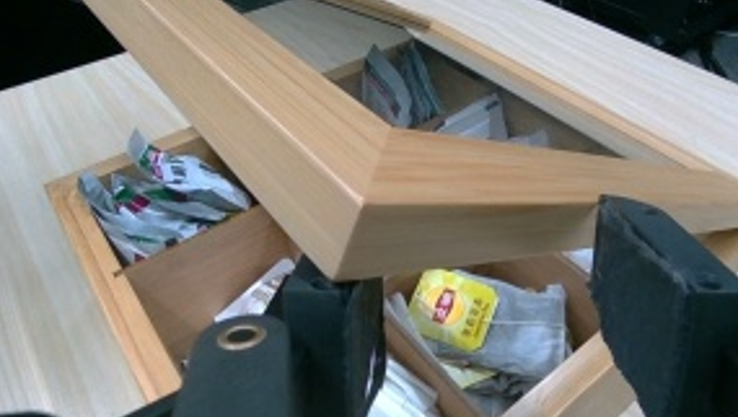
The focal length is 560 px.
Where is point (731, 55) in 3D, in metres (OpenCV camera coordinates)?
(1.137, -0.481, 1.627)

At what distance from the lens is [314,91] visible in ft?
0.330

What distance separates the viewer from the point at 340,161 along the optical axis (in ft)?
0.252

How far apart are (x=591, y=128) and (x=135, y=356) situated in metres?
0.224

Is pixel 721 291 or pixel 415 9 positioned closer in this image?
pixel 721 291

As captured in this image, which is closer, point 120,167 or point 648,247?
point 648,247

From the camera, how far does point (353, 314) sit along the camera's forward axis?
74 millimetres

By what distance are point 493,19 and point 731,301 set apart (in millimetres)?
522

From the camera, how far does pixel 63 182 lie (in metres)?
0.280

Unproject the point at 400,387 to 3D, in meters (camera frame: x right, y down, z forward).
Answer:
(0.011, 0.062, 0.197)

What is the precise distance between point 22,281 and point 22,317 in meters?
0.028

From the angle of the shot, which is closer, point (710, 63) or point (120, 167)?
point (120, 167)

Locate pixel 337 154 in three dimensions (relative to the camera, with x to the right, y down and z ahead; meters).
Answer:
(-0.004, -0.008, 0.079)

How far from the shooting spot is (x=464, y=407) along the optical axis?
183mm

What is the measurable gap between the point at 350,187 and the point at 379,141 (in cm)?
2.0

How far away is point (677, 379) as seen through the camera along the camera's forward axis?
0.067 meters

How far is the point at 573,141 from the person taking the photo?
0.279m

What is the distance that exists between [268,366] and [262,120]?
0.121ft

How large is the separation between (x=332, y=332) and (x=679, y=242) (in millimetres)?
50

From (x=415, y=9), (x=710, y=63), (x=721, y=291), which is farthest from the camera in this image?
(x=710, y=63)

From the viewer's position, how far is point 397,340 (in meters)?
0.206

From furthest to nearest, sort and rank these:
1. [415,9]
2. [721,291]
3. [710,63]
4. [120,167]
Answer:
[710,63], [415,9], [120,167], [721,291]

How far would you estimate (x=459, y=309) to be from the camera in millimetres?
219
